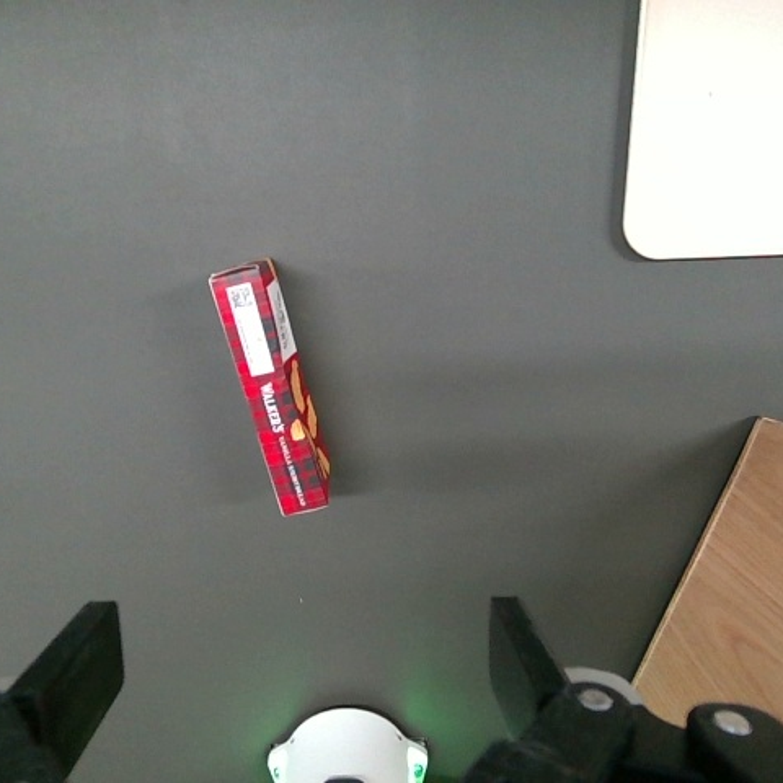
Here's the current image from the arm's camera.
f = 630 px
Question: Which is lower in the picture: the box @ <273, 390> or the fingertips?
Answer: the fingertips

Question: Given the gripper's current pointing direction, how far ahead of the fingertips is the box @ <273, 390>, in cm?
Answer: about 37.2 cm

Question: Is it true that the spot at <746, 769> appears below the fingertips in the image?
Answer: yes

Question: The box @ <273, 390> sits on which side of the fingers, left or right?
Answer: left

